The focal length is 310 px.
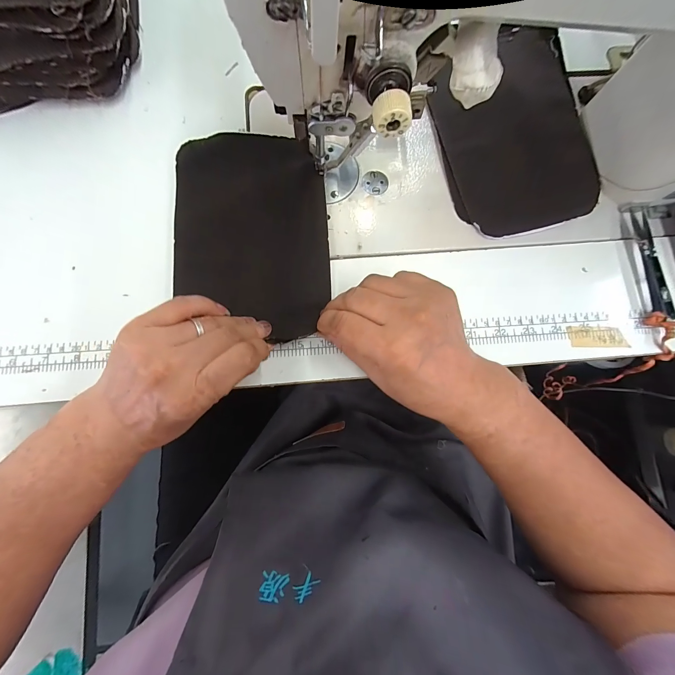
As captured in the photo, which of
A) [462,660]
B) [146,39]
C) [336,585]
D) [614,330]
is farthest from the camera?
[146,39]

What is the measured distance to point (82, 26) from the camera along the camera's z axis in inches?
9.69

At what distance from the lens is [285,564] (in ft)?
0.67

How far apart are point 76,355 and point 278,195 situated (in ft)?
0.71

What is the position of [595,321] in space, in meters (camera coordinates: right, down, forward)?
(0.227, -0.014, 0.271)

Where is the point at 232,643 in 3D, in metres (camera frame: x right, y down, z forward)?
(-0.057, 0.167, 0.168)

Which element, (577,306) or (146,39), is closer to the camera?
(577,306)

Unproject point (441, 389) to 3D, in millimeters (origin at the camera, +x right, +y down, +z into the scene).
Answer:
(70, 35, 207)

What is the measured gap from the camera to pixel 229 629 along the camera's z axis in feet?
0.57

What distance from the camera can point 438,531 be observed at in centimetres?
22.2

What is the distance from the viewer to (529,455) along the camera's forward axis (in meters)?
0.21

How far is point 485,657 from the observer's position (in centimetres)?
16.0

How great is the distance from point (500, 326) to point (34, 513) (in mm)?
351

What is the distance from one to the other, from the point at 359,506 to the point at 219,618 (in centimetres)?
10.9

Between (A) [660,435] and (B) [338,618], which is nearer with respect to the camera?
(B) [338,618]

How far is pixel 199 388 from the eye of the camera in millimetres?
177

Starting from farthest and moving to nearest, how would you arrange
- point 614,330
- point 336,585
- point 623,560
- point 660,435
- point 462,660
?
point 660,435
point 614,330
point 623,560
point 336,585
point 462,660

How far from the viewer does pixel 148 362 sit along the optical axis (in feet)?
0.57

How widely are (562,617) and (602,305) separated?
0.780 ft

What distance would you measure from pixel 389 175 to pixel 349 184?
3.9 centimetres

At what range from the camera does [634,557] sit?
8.15 inches

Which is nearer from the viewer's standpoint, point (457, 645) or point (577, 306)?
point (457, 645)

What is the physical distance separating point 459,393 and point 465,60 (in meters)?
0.18
